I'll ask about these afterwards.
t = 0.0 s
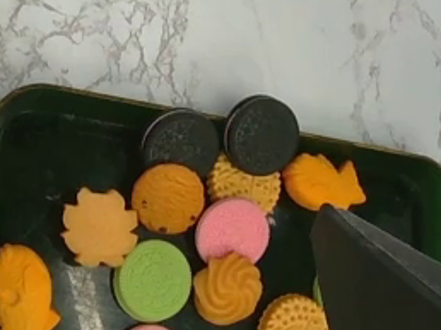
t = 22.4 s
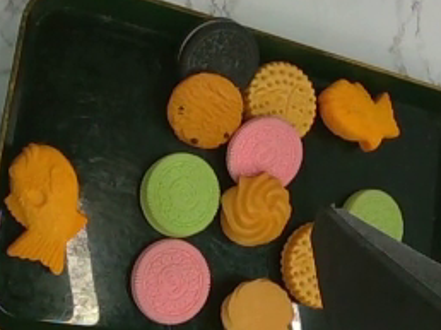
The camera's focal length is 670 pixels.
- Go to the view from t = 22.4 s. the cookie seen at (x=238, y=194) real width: 3.8 cm
